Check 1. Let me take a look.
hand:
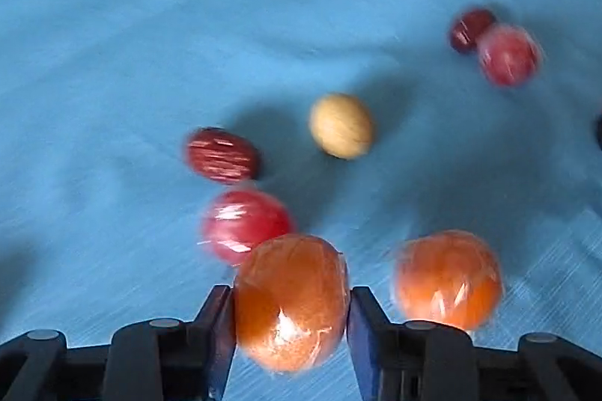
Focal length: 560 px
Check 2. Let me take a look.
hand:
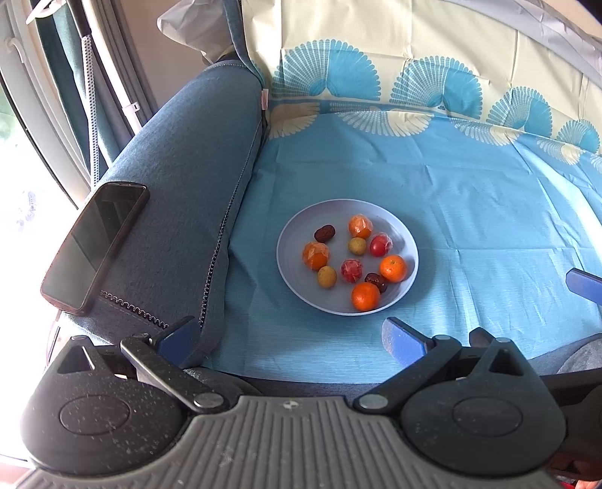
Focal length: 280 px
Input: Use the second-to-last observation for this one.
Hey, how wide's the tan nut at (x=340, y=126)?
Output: 0.026 m
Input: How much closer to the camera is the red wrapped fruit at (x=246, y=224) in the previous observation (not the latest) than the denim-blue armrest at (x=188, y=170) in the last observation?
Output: 0.150 m
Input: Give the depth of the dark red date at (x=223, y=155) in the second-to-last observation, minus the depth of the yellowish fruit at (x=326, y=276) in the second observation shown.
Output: -0.135 m
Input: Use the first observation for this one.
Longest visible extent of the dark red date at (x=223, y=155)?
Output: 0.033 m
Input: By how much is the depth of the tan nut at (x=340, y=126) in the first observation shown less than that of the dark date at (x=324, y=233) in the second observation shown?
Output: 0.180 m
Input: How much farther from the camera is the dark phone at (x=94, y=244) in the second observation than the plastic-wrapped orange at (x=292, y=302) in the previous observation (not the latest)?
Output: 0.102 m
